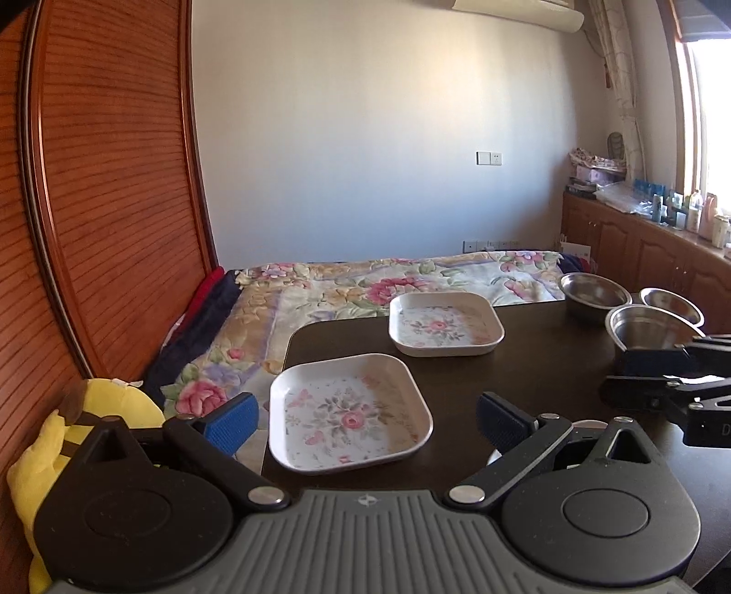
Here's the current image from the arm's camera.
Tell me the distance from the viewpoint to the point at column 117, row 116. 55.6 cm or so.
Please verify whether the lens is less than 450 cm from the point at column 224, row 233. yes
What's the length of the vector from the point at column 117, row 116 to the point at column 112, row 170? It's about 14.8 cm.
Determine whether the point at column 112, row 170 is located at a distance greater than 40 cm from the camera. yes
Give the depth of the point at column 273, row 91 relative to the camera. 165.4 cm from the camera.
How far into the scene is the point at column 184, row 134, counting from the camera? About 91.6 cm from the camera.
